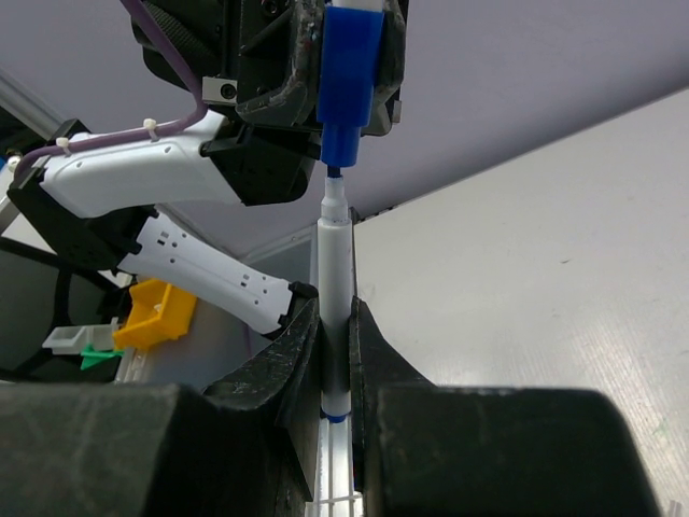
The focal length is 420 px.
Between the surface at (299,438) and the surface at (154,180), the greater distance from the camera belongs to the surface at (154,180).
Between the surface at (593,439) and the surface at (241,313), the greater distance from the camera belongs to the surface at (241,313).
Between the surface at (142,206) and the surface at (359,235), the greater distance from the camera belongs to the surface at (359,235).
distance from the surface at (299,438) to the surface at (142,206) is roughly 44 cm
The surface at (120,317) lies at roughly 138 cm from the camera.
Between the surface at (154,180) and the surface at (120,317), the distance is 123 cm.
The distance separating the surface at (593,439) and the surface at (359,235) is roughly 76 cm.
